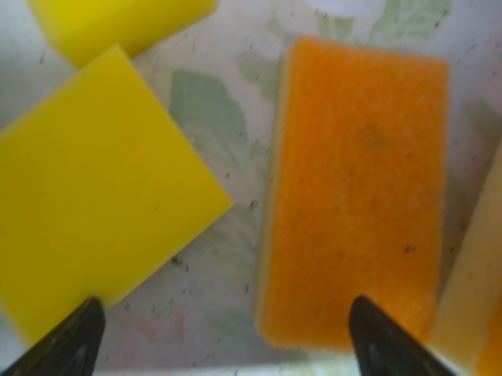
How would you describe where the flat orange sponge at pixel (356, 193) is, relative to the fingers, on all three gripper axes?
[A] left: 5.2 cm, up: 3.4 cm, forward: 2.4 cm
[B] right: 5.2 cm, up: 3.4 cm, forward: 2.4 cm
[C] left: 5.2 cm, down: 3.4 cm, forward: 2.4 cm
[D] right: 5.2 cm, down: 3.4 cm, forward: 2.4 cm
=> B
